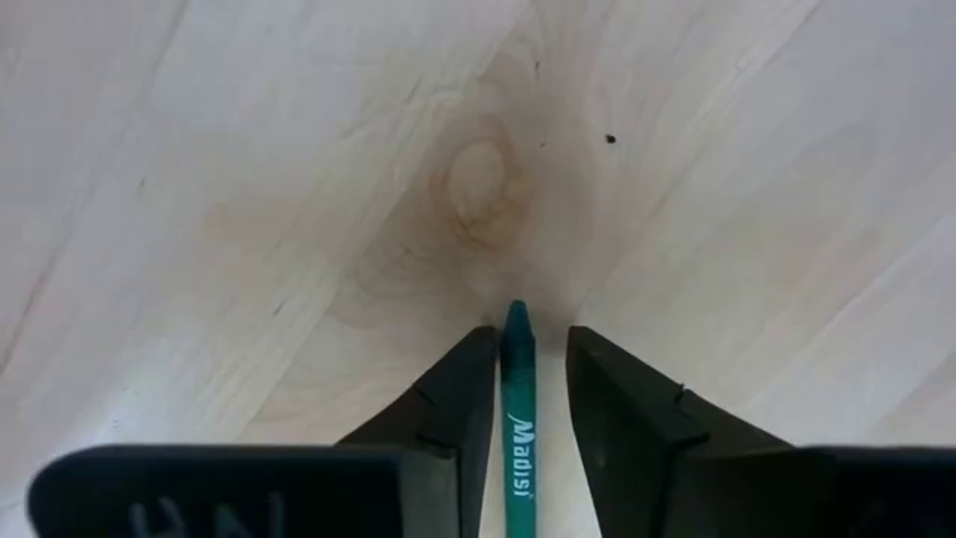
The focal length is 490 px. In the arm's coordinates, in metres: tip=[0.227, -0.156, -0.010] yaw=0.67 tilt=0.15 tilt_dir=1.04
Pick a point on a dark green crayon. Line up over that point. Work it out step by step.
Dark green crayon: at (520, 404)
Spot straight below the gripper: (526, 358)
Gap right in the image ≈ -0.002 m
Gap up in the image ≈ -0.010 m
Image right, in the arm's axes = (cos(yaw), sin(yaw)) = (cos(0.67), sin(0.67)) = (0.784, 0.621)
Image up, in the arm's axes = (-sin(yaw), cos(yaw)) = (-0.621, 0.784)
Move = gap right × image right + gap up × image up = -0.002 × (0.784, 0.621) + (-0.010) × (-0.621, 0.784) = (0.005, -0.009) m
New position = tip + move = (0.227, -0.156) + (0.005, -0.009) = (0.232, -0.165) m
Length of the move = √(0.005² + (-0.009)²) = 0.010 m
Already lined up (within 0.02 m)? 0.010 < 0.02, so yes
